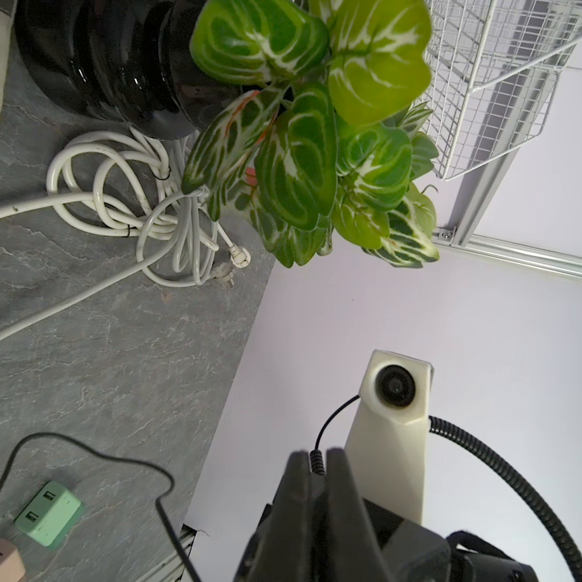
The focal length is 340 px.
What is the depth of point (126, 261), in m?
0.365
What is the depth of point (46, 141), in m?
0.265
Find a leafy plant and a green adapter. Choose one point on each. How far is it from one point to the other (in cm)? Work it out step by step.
Leafy plant: pixel (259, 43), depth ≈ 11.8 cm
Green adapter: pixel (52, 512), depth ≈ 32.0 cm
Gap in the image plane ≈ 36.5 cm
Depth gap = 32.0 - 11.8 = 20.2 cm
Total distance = √(gap in the image plane² + depth gap²) = √(36.5² + 20.2²) = 41.7 cm
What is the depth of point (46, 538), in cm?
31.9
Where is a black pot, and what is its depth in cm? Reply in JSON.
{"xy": [102, 35], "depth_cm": 20.7}
